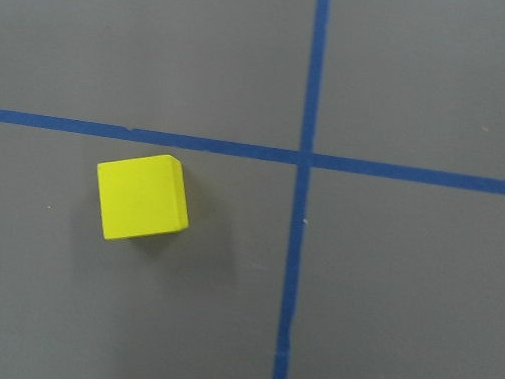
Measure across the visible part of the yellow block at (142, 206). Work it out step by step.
Actual size: about 4.9 cm
Endpoints: (137, 158), (146, 234)
Size in pixels = sqrt((146 - 137)^2 + (234 - 158)^2) = 77 px
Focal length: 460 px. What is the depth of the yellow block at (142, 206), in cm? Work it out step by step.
Distance from the camera = focal length * actual size / size in pixels = 460 * 4.9 / 77 = 29.3 cm
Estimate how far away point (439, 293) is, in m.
0.317
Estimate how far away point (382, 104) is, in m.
0.336
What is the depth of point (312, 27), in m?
0.348
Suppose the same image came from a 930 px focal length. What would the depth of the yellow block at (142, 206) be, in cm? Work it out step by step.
Distance from the camera = focal length * actual size / size in pixels = 930 * 4.9 / 77 = 59.2 cm
